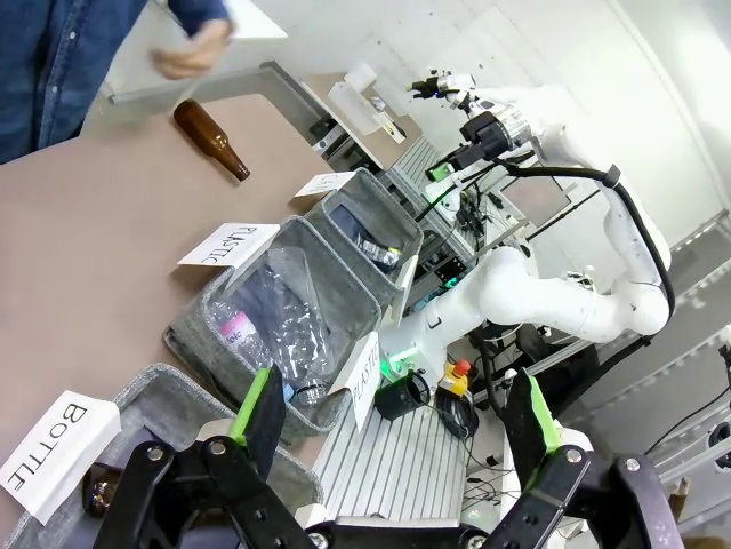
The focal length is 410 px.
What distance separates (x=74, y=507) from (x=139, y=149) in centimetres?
58.2

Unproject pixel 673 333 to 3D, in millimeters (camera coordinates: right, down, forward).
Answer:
(2403, 299, 2699)

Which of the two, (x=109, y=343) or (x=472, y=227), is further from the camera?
(x=472, y=227)

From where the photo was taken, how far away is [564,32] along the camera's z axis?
229.2 cm

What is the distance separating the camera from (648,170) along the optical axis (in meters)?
2.650

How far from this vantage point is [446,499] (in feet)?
3.035

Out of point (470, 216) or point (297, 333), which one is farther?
point (470, 216)

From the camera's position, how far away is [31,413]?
296 millimetres

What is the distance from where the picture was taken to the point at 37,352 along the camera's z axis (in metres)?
0.334

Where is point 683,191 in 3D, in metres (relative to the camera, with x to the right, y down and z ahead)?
(2.531, -0.853, 2.631)

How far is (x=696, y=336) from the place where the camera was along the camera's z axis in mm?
2520

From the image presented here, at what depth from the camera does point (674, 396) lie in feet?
8.251

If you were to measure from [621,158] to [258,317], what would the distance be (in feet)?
10.297

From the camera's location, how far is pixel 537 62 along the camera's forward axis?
2.469 metres

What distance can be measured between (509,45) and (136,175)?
279.9 centimetres

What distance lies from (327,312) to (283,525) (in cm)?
63.3

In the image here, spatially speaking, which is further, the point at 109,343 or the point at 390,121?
the point at 390,121

